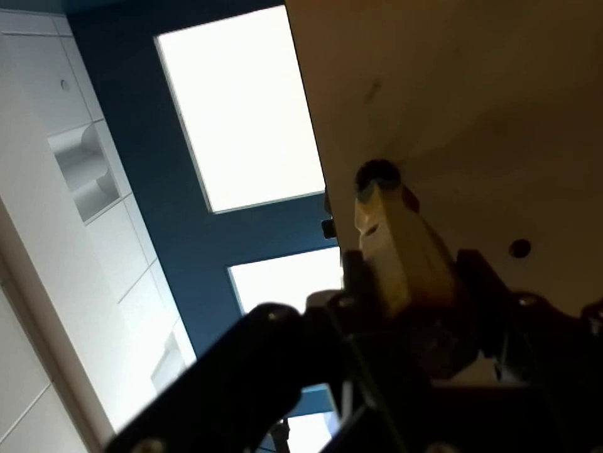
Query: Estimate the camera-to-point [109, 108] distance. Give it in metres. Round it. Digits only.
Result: 3.8
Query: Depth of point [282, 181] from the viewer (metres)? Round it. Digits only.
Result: 3.9
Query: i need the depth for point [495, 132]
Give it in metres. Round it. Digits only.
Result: 0.3
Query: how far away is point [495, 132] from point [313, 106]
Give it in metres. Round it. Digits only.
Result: 0.1
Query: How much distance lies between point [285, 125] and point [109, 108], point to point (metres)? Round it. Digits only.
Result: 1.4
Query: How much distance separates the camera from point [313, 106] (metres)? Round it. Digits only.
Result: 0.3
